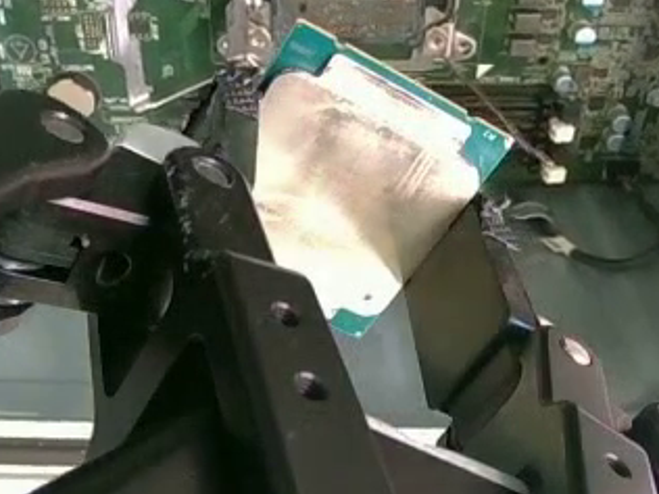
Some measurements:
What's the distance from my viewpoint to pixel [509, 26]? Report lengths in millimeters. 322 millimeters from the camera.
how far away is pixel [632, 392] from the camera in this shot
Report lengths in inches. Depth: 10.7 inches.
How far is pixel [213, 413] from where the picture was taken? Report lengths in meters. The depth is 0.079 meters.
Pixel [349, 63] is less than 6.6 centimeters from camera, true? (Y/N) N.
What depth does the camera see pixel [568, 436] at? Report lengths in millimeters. Maybe 97 millimeters.
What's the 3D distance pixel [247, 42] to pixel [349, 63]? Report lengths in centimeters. Just about 19.5 centimeters.
